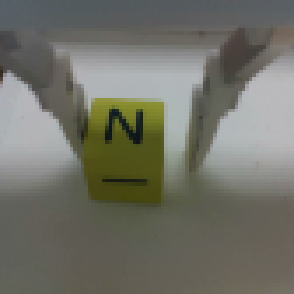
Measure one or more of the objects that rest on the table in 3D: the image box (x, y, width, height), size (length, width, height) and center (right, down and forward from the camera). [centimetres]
yellow letter cube: [84, 98, 80, 105]; [3.6, 3.4, 3.5]; [-0.9, 0.3, 17.1] cm

